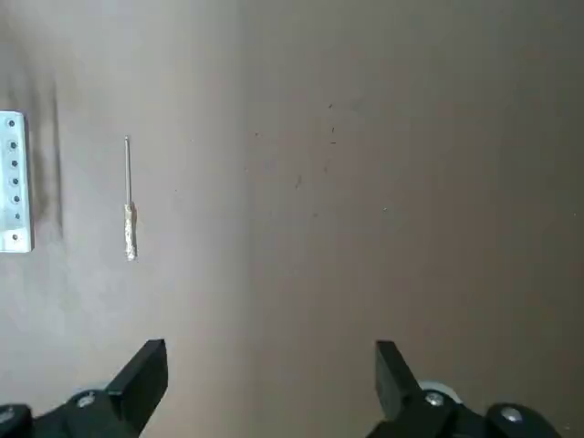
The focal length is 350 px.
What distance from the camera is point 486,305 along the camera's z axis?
1.929 feet

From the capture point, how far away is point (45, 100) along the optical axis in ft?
1.767

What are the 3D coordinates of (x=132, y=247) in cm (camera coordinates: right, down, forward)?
(-25.9, 4.4, 56.8)

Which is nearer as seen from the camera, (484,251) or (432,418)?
(432,418)

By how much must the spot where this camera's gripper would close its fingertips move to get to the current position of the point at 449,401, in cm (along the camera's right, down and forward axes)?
(5.1, -0.6, -6.1)

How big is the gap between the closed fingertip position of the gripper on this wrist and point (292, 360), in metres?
0.476

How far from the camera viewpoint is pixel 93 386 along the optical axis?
597 mm

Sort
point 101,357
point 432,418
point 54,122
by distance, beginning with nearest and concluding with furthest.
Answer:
point 432,418, point 54,122, point 101,357

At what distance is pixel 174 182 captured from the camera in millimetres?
556

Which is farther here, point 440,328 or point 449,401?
point 440,328

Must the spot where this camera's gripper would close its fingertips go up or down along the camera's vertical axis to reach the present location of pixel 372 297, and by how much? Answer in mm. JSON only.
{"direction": "down", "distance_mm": 73}

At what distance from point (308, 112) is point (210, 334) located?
39.4cm

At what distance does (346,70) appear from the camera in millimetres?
539

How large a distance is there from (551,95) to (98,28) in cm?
70.3

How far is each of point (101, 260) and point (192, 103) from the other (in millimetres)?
292

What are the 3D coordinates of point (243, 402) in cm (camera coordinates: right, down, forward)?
(-8.6, 31.3, 60.3)

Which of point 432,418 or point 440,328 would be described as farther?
point 440,328

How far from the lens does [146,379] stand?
0.120 m

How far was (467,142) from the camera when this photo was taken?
0.554 meters

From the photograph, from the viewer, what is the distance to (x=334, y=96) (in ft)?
1.782

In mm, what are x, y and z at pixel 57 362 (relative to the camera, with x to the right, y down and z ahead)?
(-397, 240, 591)

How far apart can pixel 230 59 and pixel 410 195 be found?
350 millimetres

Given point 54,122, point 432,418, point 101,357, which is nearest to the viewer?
point 432,418

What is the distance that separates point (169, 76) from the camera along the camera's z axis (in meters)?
0.536

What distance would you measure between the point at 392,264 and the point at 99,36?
22.65 inches

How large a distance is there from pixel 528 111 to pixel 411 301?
1.158 feet

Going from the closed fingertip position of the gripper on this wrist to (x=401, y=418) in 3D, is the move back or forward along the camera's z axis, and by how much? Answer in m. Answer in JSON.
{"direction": "back", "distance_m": 0.068}
